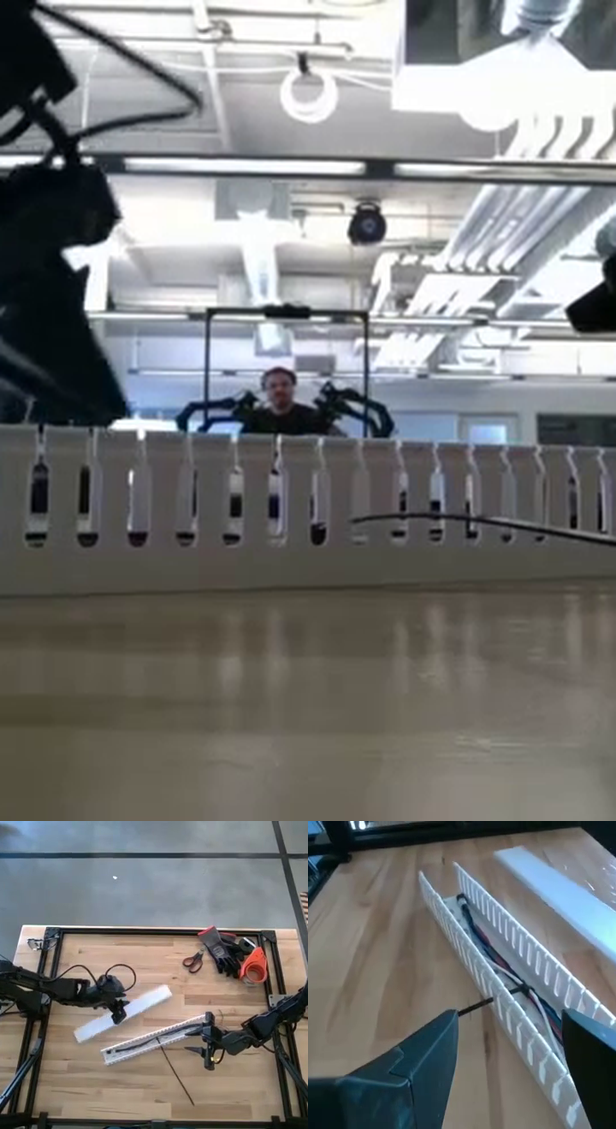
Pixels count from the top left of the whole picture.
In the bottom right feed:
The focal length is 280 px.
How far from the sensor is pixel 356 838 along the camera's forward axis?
0.537 metres

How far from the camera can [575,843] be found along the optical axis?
46.1 cm

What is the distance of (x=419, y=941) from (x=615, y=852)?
0.720 feet

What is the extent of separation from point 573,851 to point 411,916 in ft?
0.953

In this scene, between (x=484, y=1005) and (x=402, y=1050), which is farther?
(x=484, y=1005)

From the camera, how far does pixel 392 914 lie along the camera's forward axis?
14.53 inches

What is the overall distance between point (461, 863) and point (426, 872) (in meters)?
0.060

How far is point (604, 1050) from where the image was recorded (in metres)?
0.071

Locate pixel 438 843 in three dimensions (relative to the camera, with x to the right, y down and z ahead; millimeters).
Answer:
(-43, -249, 529)

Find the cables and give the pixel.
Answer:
(499, 967)

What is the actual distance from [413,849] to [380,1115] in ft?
1.795

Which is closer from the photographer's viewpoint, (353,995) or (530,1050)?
(530,1050)

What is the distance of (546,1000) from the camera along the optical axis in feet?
0.764

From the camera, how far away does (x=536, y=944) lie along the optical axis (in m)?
0.248

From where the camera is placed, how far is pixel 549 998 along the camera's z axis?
0.234m

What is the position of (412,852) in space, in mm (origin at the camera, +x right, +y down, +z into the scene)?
(-91, -225, 516)

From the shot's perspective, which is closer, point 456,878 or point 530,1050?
point 530,1050

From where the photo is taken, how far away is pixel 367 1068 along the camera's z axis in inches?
2.50
